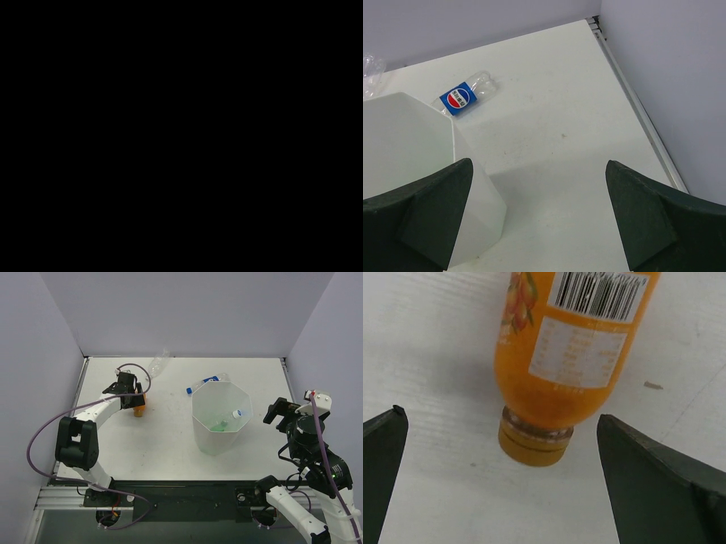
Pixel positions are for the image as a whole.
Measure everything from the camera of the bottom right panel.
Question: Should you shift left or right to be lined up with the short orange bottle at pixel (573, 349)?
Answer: right

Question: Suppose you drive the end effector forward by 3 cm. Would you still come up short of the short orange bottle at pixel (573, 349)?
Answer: no

